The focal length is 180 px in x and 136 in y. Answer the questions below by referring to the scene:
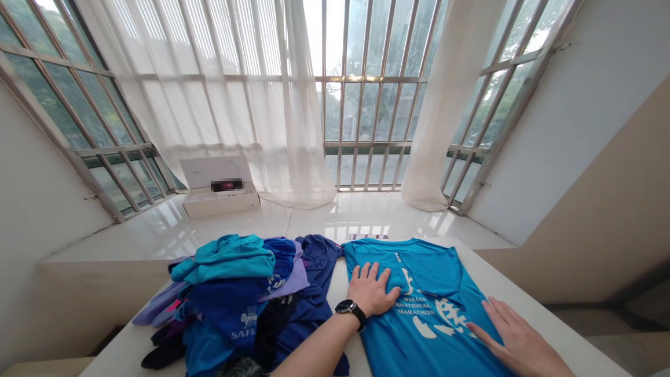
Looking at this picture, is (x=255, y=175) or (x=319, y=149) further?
(x=255, y=175)

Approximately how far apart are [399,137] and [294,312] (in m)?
1.20

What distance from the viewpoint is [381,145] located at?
115.2 cm

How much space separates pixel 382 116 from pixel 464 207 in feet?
2.62

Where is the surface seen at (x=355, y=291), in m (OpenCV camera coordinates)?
(0.046, 0.317, 0.413)

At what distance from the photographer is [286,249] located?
0.47 m

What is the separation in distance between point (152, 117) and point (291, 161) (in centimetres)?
76.1

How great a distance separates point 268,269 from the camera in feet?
1.18

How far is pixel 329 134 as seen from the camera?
109.9 cm

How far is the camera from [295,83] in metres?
0.89

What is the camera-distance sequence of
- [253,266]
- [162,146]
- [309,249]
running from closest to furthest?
[253,266]
[309,249]
[162,146]

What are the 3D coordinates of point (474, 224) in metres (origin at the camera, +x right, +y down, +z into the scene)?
(0.681, 0.236, 0.916)

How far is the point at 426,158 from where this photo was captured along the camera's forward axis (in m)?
1.01

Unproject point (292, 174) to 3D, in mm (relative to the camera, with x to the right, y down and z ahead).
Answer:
(-259, -112, 1065)

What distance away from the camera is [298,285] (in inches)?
15.88

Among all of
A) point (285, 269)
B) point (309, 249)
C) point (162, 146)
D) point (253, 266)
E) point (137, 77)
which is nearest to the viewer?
point (253, 266)

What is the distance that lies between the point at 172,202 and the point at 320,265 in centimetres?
140.7

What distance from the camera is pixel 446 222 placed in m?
1.09

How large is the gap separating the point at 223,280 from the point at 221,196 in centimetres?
85.8

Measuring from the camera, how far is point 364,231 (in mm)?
1567

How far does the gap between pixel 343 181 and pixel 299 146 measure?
432mm

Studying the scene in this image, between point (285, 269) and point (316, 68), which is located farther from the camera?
point (316, 68)

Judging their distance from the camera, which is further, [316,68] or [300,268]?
[316,68]
